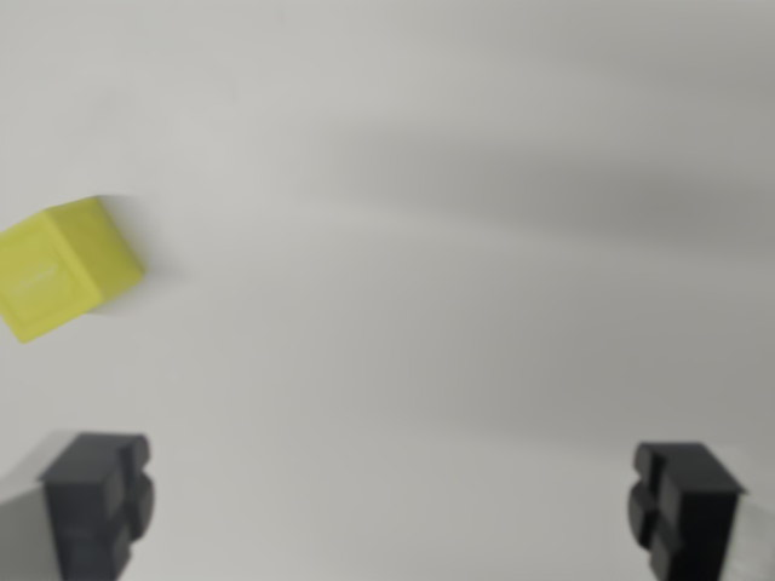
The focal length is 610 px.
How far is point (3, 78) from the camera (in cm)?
34.2
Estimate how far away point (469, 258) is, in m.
0.365
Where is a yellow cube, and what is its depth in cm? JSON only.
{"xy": [68, 260], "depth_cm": 31.7}
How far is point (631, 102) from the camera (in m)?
0.340
